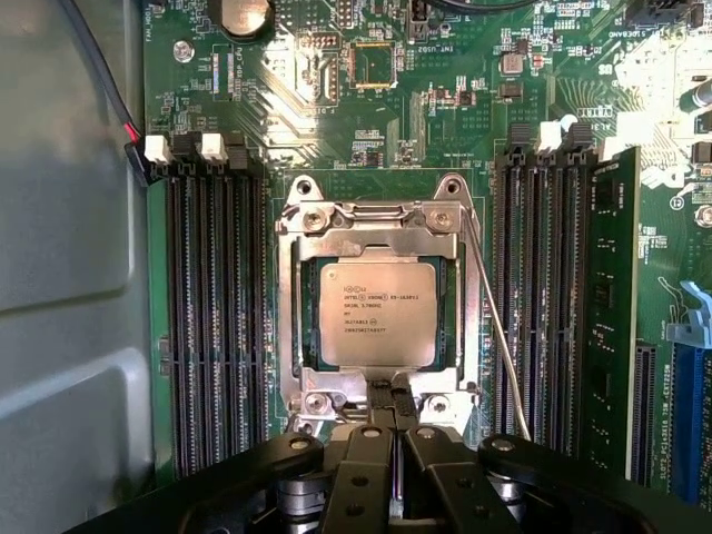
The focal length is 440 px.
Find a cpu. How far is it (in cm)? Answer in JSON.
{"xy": [376, 302], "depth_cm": 15.9}
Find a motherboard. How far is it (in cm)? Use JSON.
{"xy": [446, 122], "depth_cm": 16.2}
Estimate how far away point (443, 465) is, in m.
0.092
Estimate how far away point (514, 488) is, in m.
0.095
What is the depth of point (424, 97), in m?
0.162
